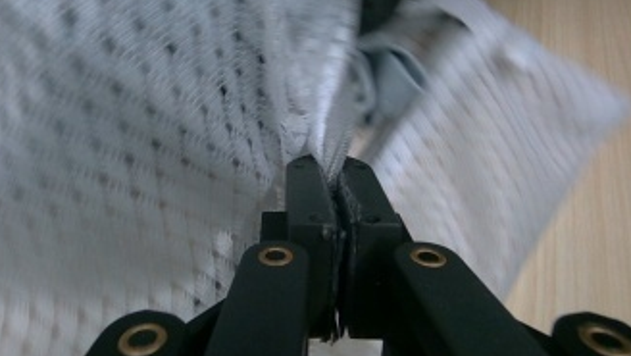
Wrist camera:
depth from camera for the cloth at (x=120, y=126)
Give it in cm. Approx. 13.7 cm.
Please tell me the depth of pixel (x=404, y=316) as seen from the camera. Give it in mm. Approx. 67 mm.
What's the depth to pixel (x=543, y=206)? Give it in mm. Approx. 152 mm.
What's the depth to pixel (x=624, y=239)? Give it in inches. Approx. 5.9 in.
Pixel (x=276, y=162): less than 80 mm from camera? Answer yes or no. No.
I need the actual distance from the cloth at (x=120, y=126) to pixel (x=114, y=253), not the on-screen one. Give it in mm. Approx. 42 mm.
